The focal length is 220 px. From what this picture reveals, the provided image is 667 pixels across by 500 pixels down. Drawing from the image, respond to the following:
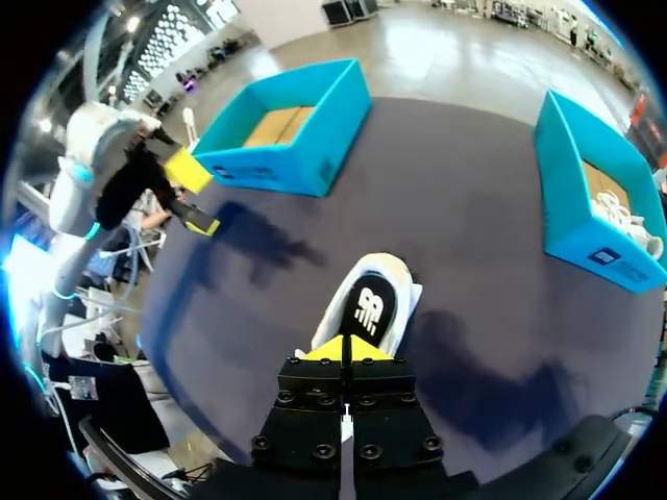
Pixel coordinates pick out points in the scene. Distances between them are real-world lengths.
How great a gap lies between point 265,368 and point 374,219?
0.325 meters

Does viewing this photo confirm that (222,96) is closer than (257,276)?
No

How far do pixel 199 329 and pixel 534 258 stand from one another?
26.87 inches

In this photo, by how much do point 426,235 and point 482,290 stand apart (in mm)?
120

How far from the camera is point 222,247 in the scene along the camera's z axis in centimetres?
44.8

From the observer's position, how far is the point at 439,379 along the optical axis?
259mm

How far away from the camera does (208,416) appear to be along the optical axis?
1.093 feet

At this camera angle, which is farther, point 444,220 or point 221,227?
point 221,227

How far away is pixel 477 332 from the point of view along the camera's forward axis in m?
0.262

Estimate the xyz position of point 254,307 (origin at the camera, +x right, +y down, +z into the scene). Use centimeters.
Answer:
(-17.5, 9.6, 37.6)

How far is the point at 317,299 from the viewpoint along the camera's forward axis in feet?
1.135

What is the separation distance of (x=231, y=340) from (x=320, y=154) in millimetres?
387

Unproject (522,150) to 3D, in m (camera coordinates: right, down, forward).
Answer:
(0.364, -0.221, 0.310)

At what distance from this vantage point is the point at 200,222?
0.710ft

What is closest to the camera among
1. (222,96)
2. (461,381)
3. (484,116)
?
(461,381)

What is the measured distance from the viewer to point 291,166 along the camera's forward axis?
1.046ft

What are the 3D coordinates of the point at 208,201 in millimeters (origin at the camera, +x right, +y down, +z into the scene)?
(-400, -157, 525)

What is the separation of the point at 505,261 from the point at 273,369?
42.2 centimetres

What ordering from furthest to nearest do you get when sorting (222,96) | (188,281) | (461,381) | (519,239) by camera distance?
(222,96), (188,281), (519,239), (461,381)

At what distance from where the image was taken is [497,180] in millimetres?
313

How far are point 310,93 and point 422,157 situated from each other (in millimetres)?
361

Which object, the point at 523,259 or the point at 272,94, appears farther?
the point at 272,94

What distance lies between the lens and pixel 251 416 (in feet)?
1.022
